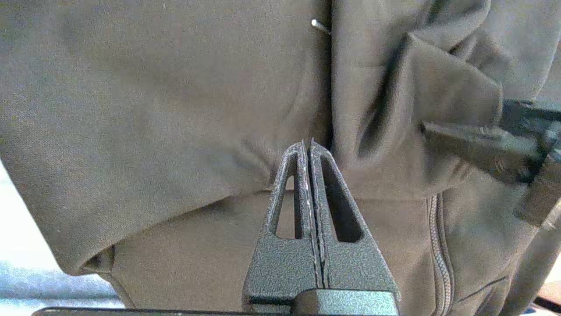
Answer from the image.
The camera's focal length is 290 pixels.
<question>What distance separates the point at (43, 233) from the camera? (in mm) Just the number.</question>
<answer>141</answer>
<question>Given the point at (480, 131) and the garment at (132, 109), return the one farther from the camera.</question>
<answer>point at (480, 131)</answer>
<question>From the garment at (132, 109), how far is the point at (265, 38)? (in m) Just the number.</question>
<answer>0.090</answer>
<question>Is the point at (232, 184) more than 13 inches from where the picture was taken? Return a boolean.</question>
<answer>false</answer>
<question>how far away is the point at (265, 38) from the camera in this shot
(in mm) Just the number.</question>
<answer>178</answer>
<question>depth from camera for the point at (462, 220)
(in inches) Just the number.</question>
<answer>11.0</answer>
